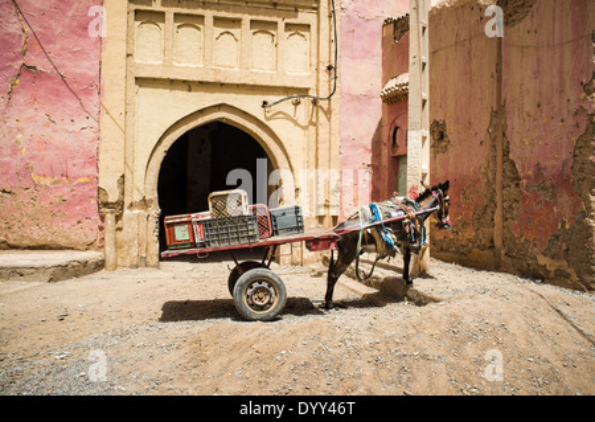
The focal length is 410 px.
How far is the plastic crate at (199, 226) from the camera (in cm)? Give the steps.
Endpoints: (198, 212), (203, 244)
Actual size ~ 35.1 cm
Apparent size = sqrt((203 - 198)**2 + (244 - 212)**2) = 32 px
Distance = focal length * actual size / apparent size = 410 * 35.1 / 32 = 449.7 cm
